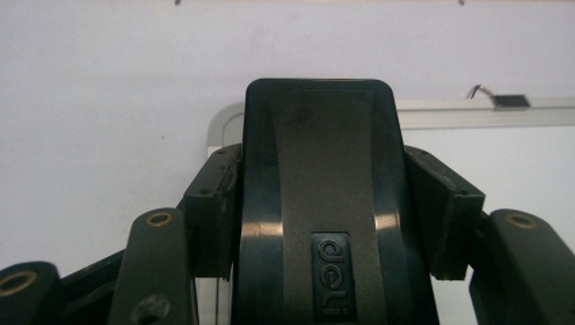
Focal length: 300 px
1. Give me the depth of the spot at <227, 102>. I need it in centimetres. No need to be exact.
16 cm.
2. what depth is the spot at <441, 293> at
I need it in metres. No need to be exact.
0.11 m.
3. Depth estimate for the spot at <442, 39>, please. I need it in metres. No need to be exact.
0.19 m.
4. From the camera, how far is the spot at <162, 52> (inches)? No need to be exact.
7 in.
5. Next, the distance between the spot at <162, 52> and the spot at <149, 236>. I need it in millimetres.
146 mm.
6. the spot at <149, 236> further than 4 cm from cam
Yes.
